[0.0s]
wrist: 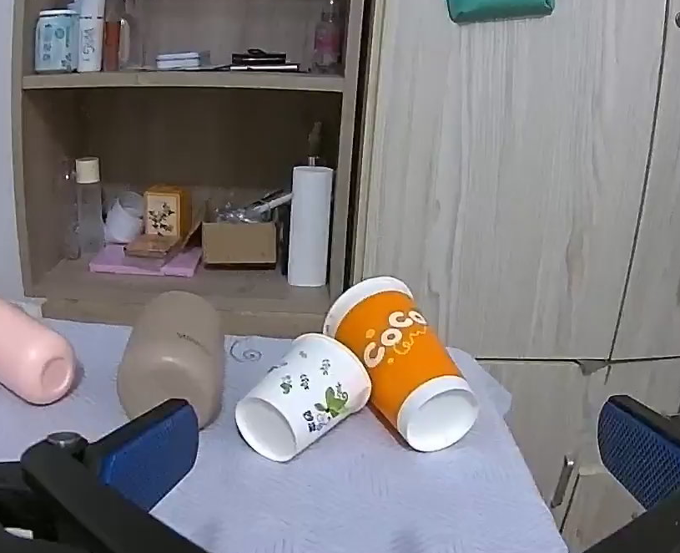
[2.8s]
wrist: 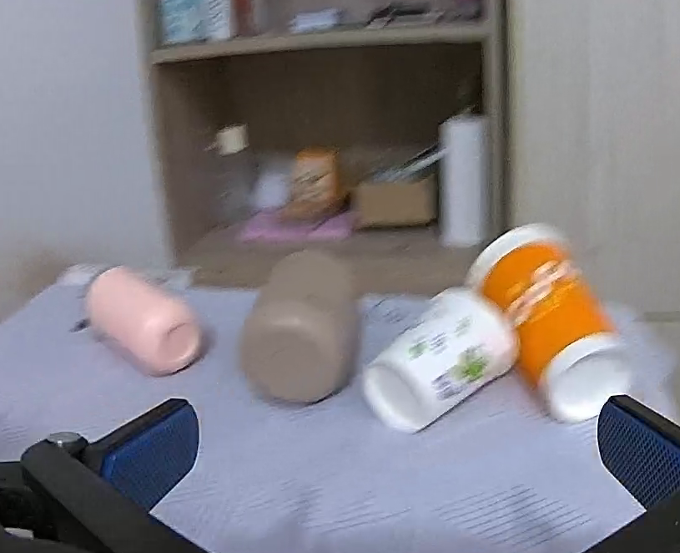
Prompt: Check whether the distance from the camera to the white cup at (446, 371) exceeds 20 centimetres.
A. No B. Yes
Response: B. Yes

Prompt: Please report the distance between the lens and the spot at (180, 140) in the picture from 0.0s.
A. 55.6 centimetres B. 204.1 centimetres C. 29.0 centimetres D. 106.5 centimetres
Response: D. 106.5 centimetres

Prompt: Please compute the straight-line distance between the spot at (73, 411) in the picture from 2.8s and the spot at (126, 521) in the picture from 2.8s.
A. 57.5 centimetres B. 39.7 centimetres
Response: B. 39.7 centimetres

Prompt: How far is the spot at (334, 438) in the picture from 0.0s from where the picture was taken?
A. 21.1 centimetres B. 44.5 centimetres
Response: B. 44.5 centimetres

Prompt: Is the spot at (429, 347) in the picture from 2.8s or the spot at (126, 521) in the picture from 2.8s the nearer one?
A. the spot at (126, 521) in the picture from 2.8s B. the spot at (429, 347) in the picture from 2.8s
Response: A. the spot at (126, 521) in the picture from 2.8s

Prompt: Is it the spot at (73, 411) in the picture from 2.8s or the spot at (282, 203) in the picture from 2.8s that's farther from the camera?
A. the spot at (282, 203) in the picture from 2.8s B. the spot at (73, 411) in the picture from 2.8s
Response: A. the spot at (282, 203) in the picture from 2.8s

